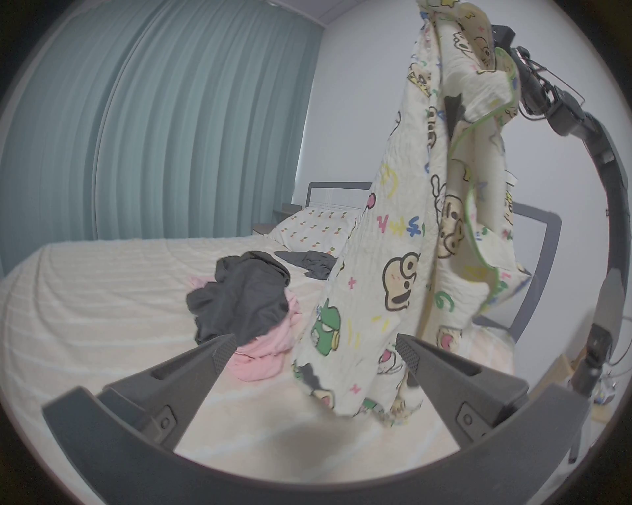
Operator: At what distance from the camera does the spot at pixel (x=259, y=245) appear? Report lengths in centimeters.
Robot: Estimated at 94.5 cm.
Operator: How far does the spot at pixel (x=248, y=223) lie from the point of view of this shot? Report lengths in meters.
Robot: The spot at pixel (x=248, y=223) sits about 1.490 m away.
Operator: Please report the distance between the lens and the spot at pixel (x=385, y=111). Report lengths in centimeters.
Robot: Estimated at 76.1 cm.
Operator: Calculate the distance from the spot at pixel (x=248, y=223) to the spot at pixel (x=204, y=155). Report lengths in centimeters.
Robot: Approximately 68.6 cm.
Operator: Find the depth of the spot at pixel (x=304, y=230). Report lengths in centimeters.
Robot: 99.4 cm or so.
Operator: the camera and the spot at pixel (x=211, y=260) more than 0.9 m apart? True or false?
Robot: false
